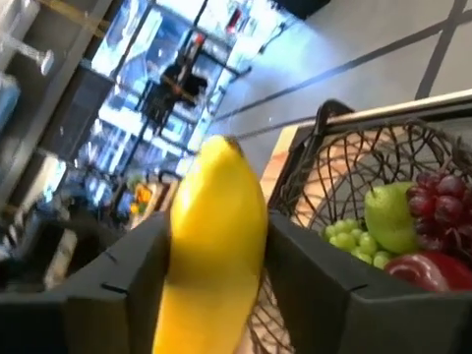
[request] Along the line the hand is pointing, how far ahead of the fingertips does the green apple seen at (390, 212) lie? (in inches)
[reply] around 7.9 inches
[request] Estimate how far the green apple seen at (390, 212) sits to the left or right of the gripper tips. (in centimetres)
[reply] 19.3 centimetres to the right
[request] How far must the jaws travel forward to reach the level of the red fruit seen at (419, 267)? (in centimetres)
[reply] around 12.2 centimetres
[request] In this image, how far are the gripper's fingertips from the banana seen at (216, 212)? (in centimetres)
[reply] around 2.2 centimetres
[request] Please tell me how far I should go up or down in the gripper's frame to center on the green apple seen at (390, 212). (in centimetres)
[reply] 9.4 centimetres down
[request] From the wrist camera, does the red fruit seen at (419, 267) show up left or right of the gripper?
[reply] right
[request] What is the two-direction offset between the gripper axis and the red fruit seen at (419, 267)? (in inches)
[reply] 6.9 inches to the right and 4.1 inches down
